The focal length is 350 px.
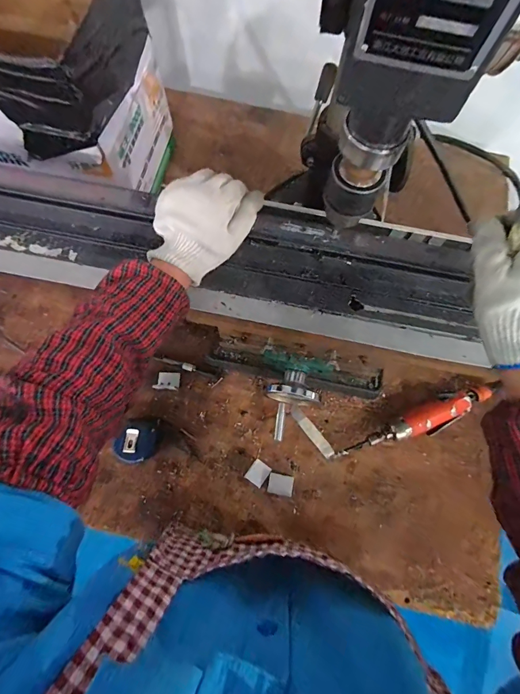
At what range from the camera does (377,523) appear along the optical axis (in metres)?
0.550

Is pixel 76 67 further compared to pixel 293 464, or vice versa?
pixel 293 464

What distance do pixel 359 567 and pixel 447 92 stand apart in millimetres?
589

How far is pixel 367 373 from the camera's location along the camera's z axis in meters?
0.577

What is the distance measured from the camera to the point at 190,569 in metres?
0.266

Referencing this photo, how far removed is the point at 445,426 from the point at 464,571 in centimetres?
21.5

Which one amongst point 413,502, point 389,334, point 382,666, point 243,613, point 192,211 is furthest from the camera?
point 413,502

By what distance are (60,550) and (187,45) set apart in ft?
3.329

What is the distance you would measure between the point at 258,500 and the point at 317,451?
0.124m

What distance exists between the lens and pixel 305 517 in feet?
1.809

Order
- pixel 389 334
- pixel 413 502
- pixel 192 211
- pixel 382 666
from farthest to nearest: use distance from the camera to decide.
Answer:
pixel 413 502 → pixel 389 334 → pixel 192 211 → pixel 382 666

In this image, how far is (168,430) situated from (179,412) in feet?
0.109

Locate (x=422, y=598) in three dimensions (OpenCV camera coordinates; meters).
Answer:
(0.245, 0.380, 0.532)

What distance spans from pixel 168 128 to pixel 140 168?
0.140 meters

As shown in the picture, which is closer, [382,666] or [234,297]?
[382,666]

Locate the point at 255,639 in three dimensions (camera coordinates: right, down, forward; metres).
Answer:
(-0.003, 0.190, 0.229)

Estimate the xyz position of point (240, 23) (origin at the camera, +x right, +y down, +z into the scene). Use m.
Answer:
(-0.041, -0.693, 0.755)

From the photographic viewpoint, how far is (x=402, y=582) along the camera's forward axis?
1.755 ft

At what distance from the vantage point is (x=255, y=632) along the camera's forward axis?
0.773ft

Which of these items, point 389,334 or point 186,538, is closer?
point 186,538

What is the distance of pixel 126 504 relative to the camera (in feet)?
1.832

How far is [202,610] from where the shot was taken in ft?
0.783

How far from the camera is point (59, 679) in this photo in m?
0.167
